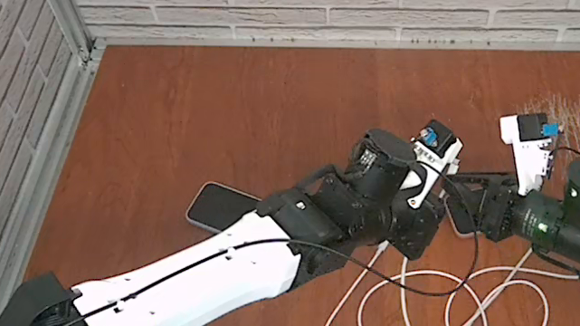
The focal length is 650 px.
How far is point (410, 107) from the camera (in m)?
1.15
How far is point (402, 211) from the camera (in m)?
0.70
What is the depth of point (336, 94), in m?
1.17
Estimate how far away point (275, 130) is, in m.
1.11
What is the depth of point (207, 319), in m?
0.52
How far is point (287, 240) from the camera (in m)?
0.56
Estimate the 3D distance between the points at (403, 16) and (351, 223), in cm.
66.8
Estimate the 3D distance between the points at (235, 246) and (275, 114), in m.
0.60
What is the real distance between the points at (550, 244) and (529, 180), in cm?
7.6
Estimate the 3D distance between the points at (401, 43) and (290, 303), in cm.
56.2
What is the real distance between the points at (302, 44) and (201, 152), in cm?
31.0
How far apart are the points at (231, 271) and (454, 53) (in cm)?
79.8
